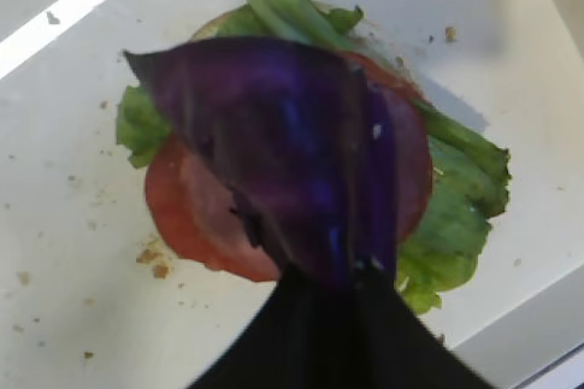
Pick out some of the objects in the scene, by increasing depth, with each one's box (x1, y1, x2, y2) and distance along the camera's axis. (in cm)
- red tomato slice: [144, 53, 432, 282]; 16.0 cm
- green lettuce leaf: [116, 87, 171, 169]; 16.3 cm
- green lettuce leaf: [322, 6, 365, 35]; 17.0 cm
- green lettuce leaf: [397, 136, 507, 314]; 18.0 cm
- green lettuce leaf: [413, 100, 511, 216]; 18.1 cm

